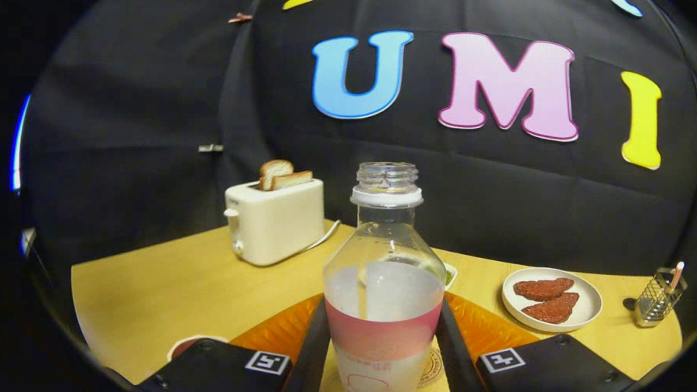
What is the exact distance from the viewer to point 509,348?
68mm

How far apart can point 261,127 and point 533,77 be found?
92.3 cm

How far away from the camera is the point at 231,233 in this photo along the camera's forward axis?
481mm

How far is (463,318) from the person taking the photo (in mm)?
102

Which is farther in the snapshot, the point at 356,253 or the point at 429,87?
the point at 429,87

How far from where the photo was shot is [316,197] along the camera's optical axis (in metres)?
0.57

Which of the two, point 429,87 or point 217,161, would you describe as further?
point 217,161

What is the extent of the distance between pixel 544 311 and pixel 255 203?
0.53 metres

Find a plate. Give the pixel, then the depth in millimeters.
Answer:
[585, 305], 244 millimeters

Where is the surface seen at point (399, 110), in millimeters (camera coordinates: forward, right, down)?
(600, 123, -249)

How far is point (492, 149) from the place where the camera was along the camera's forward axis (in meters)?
0.50

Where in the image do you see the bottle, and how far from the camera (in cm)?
(384,305), 9.7 cm

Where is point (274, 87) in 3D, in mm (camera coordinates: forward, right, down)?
(843, -292, -458)

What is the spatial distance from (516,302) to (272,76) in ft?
3.50

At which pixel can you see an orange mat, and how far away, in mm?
(485,324), 92 mm

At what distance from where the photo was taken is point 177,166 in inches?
34.93

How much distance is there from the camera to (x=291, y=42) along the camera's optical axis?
0.77 metres

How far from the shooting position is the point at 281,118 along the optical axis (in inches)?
33.34

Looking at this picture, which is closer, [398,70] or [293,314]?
[293,314]

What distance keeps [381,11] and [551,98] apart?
0.56 metres

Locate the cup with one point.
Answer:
(184,347)

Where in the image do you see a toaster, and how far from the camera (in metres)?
(276, 220), 0.484 metres

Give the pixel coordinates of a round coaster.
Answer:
(430, 367)
